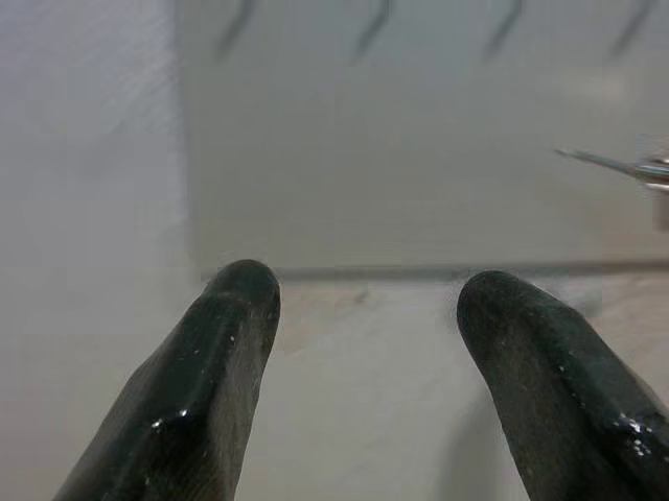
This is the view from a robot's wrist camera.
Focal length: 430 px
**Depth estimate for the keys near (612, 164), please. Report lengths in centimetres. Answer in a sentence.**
The depth of the keys near (612, 164) is 23.8 centimetres.

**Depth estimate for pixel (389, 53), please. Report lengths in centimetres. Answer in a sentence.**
The depth of pixel (389, 53) is 21.1 centimetres.

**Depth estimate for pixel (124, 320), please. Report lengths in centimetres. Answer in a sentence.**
The depth of pixel (124, 320) is 24.6 centimetres.

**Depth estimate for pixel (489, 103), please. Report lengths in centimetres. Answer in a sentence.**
The depth of pixel (489, 103) is 22.3 centimetres.

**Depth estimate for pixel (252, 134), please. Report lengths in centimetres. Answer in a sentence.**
The depth of pixel (252, 134) is 21.8 centimetres.

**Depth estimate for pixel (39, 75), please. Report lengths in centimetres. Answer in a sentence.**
The depth of pixel (39, 75) is 20.3 centimetres.

